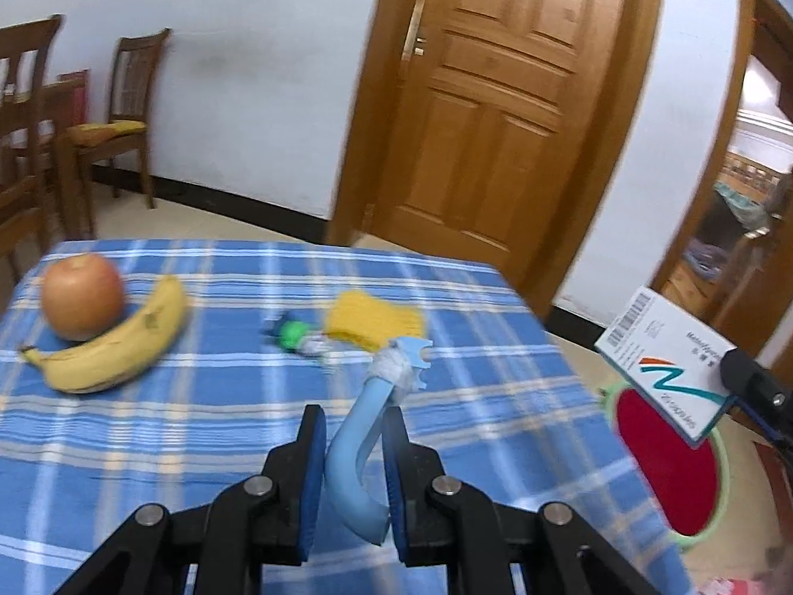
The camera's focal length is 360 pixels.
**Question:** If I pad the canvas so the banana ends up centred, which side needs no padding, left or right?
**Answer:** right

**Question:** Relative to the banana, is steering to the right a move away from or toward it?
**Answer:** away from

